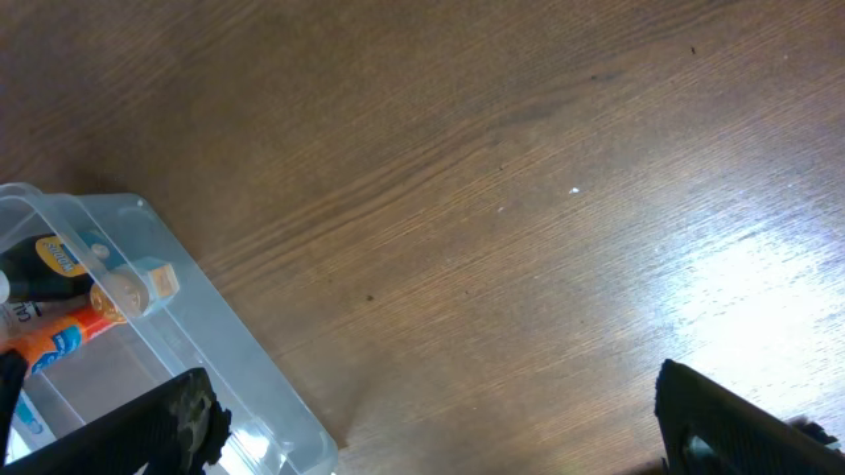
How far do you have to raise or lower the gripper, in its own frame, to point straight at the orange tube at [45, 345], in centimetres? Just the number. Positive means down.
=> 11.7
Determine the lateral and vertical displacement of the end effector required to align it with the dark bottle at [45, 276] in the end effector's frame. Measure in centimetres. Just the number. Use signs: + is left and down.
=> (27.0, 8.2)
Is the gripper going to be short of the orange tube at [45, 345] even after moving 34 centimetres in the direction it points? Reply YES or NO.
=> NO
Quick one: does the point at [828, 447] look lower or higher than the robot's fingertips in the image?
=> lower
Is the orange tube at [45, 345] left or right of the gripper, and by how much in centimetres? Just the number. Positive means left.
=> 25.6
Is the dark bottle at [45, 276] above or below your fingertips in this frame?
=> above
